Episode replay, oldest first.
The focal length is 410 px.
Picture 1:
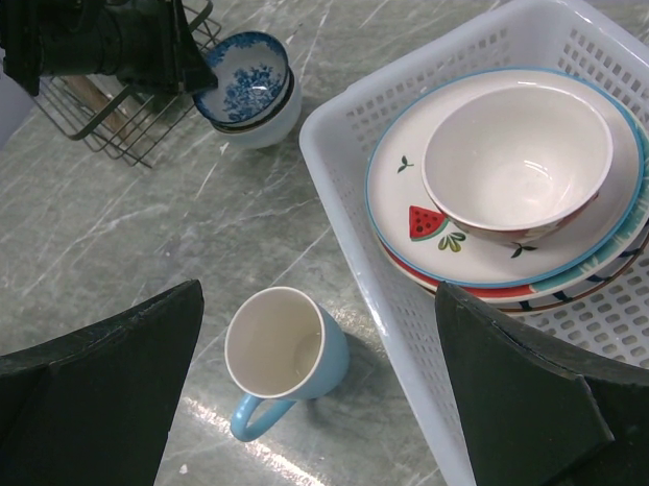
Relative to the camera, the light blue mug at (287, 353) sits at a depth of 38.2 centimetres.
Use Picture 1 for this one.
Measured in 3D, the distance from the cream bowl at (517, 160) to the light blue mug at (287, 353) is 25.4 centimetres.
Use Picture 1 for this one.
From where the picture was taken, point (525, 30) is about 36.0 centimetres away.
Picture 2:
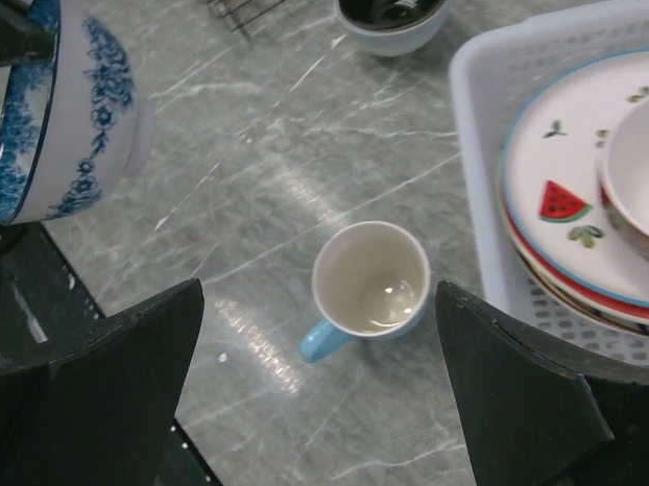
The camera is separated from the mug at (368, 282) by 37.6 centimetres.
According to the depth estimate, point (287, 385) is 38.1 centimetres from the camera.
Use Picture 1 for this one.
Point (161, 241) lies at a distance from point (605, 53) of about 50.3 centimetres.
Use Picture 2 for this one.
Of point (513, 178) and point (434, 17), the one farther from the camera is point (434, 17).
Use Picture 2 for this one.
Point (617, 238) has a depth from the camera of 27.8 centimetres.
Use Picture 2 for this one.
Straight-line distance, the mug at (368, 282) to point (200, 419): 20.8 centimetres.
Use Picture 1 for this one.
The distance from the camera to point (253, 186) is 51.3 centimetres.
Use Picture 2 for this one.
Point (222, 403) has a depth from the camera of 39.2 centimetres.
